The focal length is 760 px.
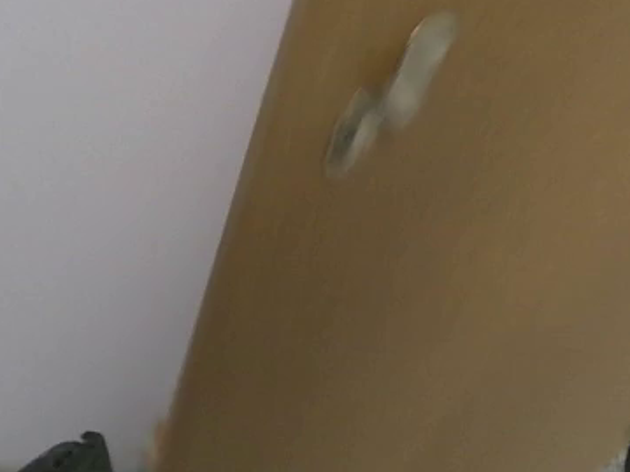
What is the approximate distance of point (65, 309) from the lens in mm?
661

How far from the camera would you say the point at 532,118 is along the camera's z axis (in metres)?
0.14

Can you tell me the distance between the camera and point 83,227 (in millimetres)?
633

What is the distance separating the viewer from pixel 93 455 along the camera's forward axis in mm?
91

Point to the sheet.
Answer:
(516, 221)

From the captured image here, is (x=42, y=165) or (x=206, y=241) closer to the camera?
(x=42, y=165)

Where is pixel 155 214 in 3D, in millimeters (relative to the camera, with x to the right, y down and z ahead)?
(-138, -19, 667)

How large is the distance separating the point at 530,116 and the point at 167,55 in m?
0.50

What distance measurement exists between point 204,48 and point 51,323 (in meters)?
0.27

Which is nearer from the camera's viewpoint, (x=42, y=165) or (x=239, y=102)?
(x=42, y=165)

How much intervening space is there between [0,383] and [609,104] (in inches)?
24.37

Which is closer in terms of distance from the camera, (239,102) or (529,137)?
(529,137)

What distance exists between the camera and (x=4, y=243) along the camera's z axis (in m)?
0.60

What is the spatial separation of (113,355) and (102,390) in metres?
0.04

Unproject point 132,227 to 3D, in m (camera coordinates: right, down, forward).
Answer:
(-0.155, -0.008, 0.659)

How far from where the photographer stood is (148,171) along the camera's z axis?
64.3 cm

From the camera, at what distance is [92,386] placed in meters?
0.72

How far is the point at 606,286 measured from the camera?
0.20 meters
